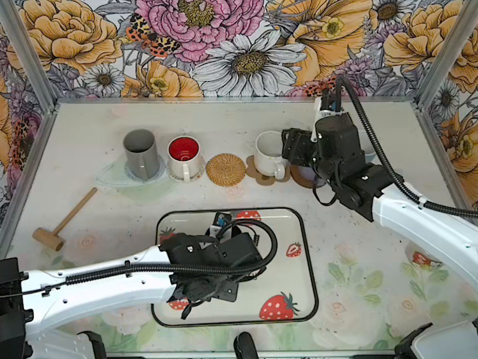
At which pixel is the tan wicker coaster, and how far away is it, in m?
(226, 170), 1.071 m
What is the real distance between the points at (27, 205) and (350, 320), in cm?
81.6
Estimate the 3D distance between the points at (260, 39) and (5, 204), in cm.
82.5
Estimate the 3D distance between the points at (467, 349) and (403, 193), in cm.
22.7
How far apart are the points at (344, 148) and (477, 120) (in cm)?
62.9
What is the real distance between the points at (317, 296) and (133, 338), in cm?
39.4
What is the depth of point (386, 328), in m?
0.815
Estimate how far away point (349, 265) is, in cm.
90.2
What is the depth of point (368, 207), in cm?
59.9
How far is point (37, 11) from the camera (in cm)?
104.8
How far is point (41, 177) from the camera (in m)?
1.057
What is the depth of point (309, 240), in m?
0.944
